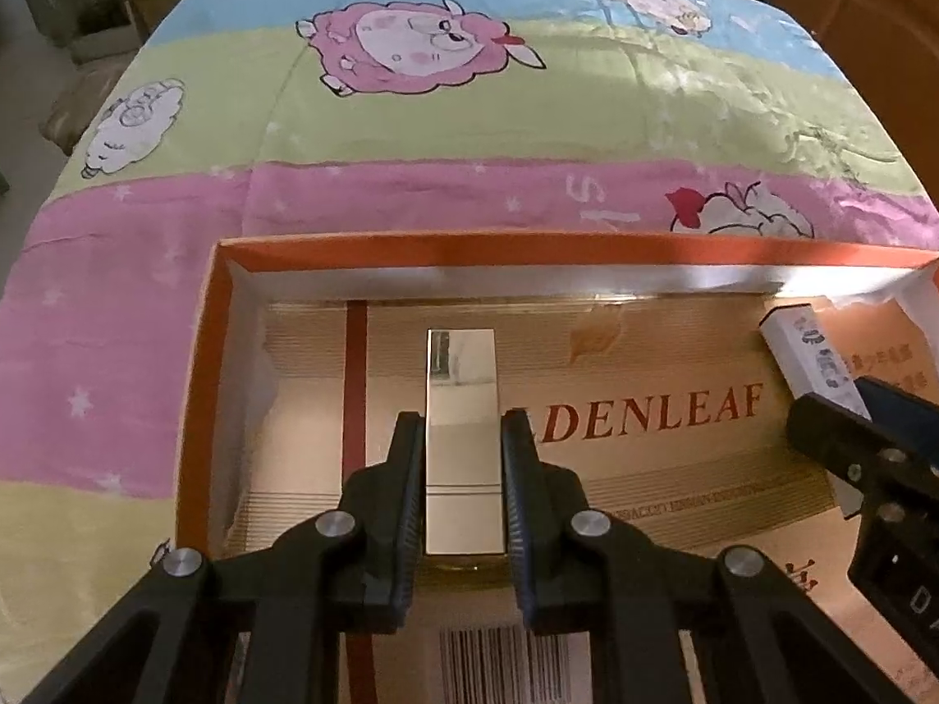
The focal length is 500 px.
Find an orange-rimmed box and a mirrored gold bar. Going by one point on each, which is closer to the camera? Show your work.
Orange-rimmed box: pixel (553, 247), depth ≈ 14.0 cm
Mirrored gold bar: pixel (463, 438), depth ≈ 11.1 cm
Compare the depths: 11.1 < 14.0
Answer: mirrored gold bar
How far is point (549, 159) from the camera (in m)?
0.200
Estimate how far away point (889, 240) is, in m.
0.203
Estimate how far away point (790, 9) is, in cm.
68.4
